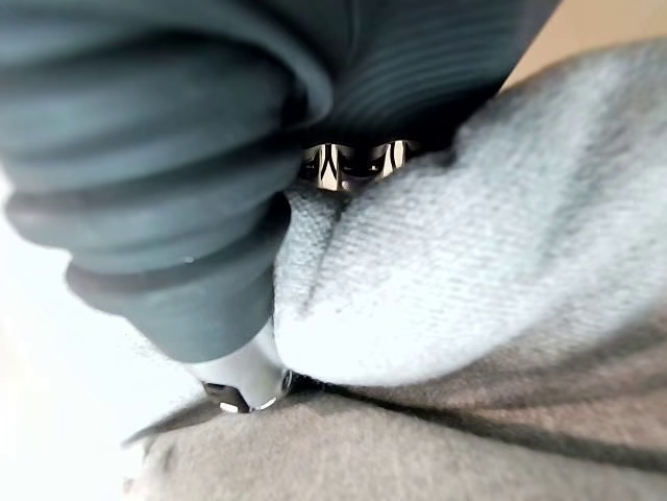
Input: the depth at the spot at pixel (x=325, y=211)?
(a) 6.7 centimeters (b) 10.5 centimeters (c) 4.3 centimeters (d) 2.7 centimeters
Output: (a) 6.7 centimeters
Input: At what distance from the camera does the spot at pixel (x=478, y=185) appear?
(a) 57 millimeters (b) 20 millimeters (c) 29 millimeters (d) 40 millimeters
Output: (a) 57 millimeters
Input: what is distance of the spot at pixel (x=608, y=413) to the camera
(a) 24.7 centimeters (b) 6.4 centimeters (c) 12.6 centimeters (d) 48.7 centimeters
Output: (b) 6.4 centimeters
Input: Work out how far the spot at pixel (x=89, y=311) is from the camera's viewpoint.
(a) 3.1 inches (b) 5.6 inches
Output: (a) 3.1 inches
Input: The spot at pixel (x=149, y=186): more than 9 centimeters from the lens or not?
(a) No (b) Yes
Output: (a) No
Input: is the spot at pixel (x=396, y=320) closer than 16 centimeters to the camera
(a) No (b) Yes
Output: (b) Yes
